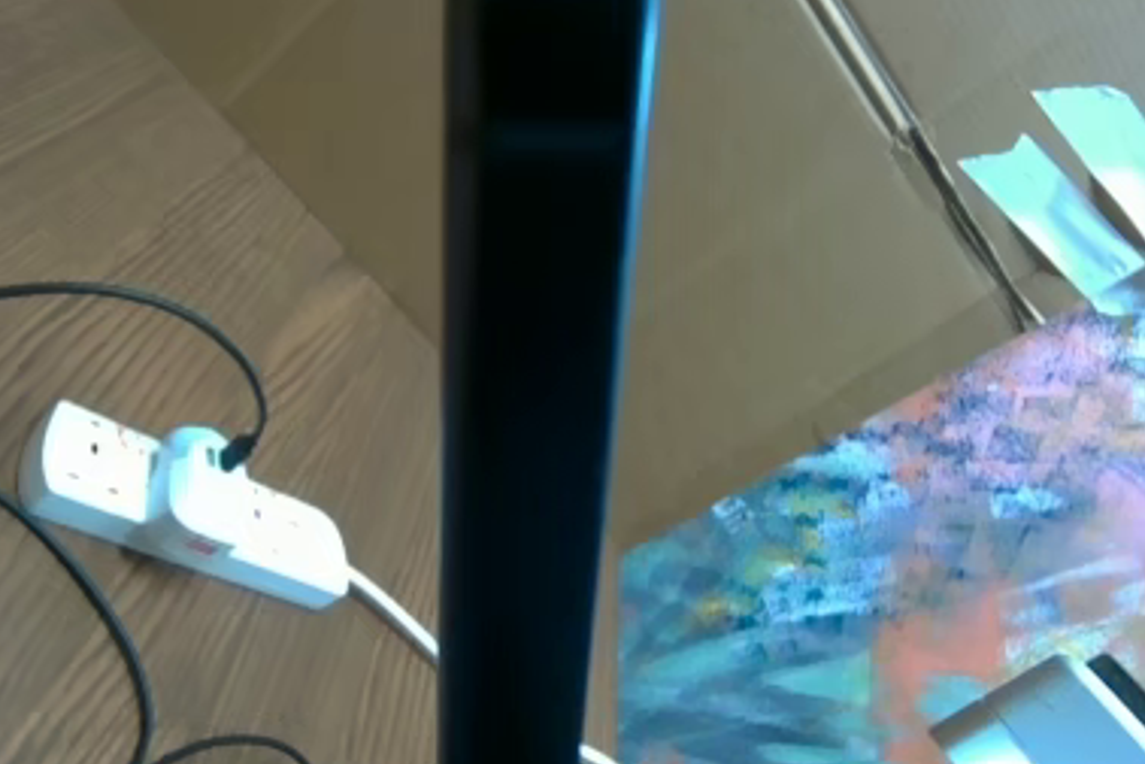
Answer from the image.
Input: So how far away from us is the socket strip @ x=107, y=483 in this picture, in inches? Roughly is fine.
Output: 20 in
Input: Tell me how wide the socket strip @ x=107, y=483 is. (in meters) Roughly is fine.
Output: 0.07 m
